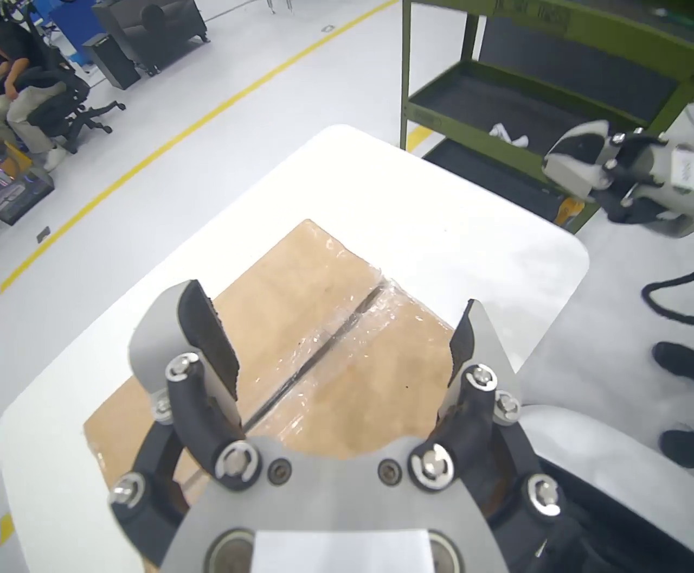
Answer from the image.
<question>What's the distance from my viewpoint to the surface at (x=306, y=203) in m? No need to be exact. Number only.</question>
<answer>0.5</answer>
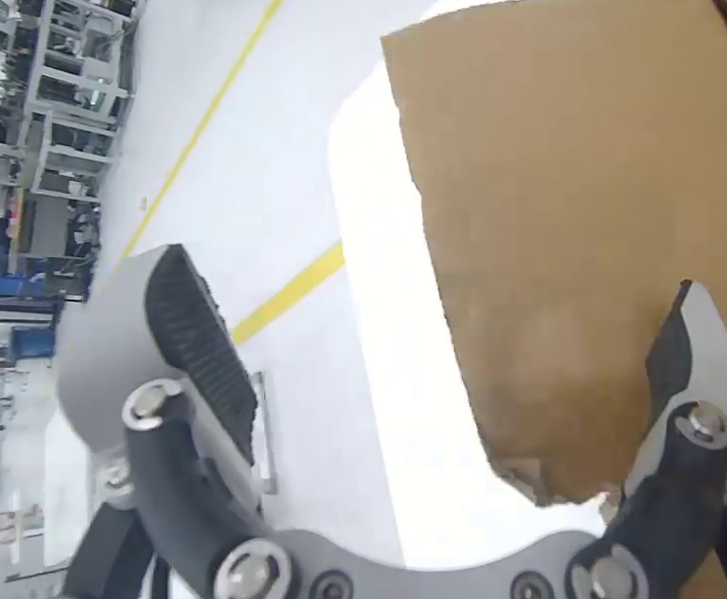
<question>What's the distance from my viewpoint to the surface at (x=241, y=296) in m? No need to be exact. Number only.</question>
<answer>2.2</answer>
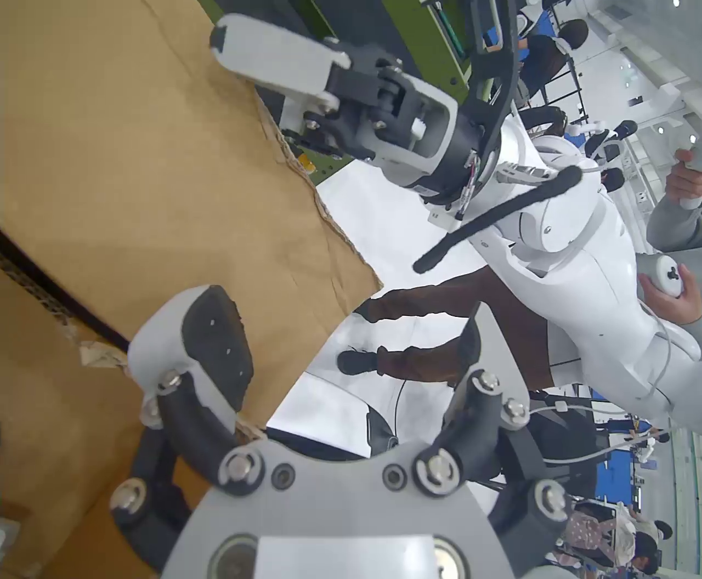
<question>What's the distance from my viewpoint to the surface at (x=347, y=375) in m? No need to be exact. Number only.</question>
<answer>1.2</answer>
